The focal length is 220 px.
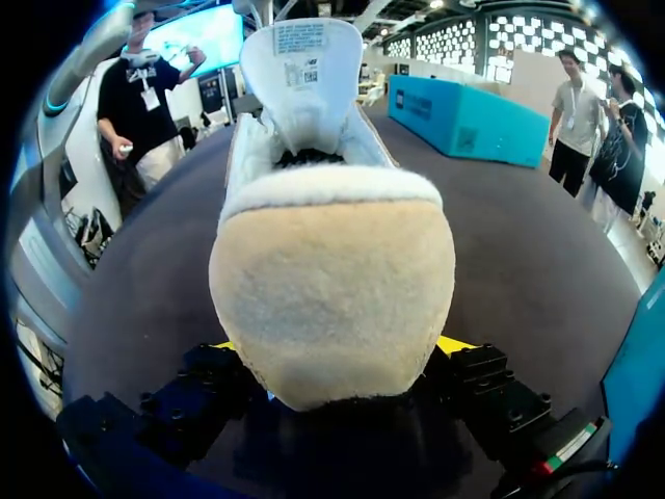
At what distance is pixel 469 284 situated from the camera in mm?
157

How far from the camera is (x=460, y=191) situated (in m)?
0.25

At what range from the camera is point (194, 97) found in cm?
265.3

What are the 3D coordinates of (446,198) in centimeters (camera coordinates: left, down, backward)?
(-12.1, -7.0, -24.2)

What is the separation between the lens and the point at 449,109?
284mm

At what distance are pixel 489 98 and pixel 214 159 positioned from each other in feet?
1.86

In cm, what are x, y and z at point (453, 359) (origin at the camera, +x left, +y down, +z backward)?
(-4.0, 3.9, -6.8)

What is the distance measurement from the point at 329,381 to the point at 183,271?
7.81 inches

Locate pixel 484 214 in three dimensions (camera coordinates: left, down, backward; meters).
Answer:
(-0.163, -0.048, -0.219)

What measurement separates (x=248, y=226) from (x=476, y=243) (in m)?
0.20

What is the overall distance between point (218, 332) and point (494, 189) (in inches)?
14.64

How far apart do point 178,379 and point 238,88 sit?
505.9 cm

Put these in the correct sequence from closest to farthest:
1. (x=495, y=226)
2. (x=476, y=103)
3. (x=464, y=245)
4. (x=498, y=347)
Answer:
(x=498, y=347) → (x=464, y=245) → (x=495, y=226) → (x=476, y=103)

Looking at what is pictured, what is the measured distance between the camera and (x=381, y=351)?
2.10 inches

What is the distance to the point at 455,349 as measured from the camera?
0.08m

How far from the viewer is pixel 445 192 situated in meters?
0.25

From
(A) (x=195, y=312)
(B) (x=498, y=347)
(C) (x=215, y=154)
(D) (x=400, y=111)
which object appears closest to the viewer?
(B) (x=498, y=347)

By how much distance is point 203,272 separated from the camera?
171mm

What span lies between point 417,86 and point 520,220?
1.183 ft

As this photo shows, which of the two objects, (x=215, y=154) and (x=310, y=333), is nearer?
(x=310, y=333)

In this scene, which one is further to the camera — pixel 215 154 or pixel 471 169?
pixel 215 154

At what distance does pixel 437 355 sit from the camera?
0.264 ft

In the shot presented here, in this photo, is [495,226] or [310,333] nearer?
[310,333]
